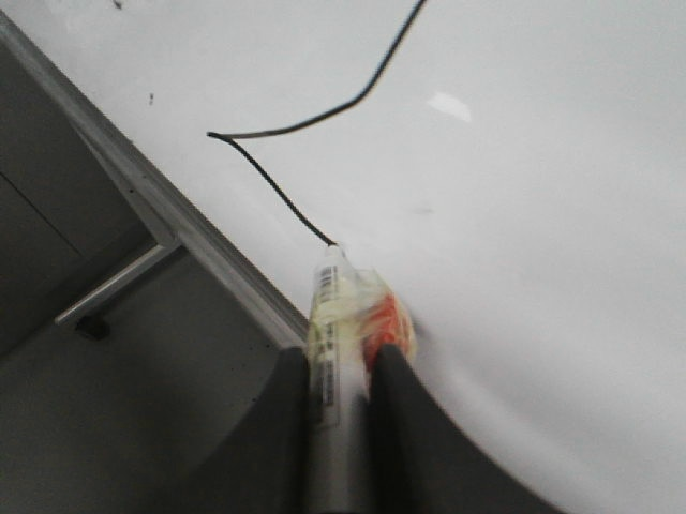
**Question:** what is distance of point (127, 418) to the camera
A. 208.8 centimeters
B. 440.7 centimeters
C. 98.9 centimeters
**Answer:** C.

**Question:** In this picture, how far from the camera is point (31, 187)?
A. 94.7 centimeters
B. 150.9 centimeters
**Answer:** A.

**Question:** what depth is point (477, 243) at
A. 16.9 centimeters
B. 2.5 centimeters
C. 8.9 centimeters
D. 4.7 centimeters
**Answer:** A.

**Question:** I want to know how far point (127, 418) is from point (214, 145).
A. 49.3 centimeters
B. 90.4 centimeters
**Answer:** B.

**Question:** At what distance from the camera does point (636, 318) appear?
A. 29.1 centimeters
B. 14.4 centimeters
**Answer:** B.

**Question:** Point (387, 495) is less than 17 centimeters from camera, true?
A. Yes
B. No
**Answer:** A.

